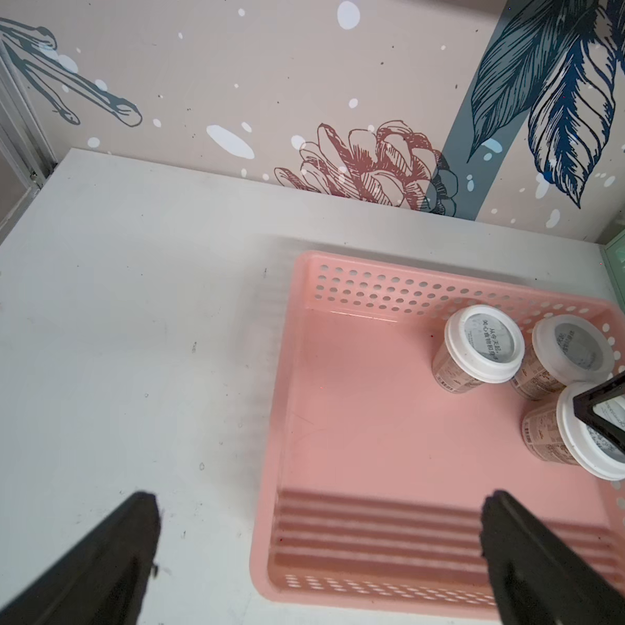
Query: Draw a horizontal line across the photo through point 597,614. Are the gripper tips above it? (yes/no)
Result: Yes.
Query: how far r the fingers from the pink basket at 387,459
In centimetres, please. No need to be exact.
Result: 26
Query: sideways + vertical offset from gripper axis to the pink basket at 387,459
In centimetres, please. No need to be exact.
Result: right: 6, then down: 18
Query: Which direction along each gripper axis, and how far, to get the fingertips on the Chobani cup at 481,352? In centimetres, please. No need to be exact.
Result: right: 15, then down: 10, then forward: 21
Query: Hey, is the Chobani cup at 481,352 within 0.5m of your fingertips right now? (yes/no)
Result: Yes.
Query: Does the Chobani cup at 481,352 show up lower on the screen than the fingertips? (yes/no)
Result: No.
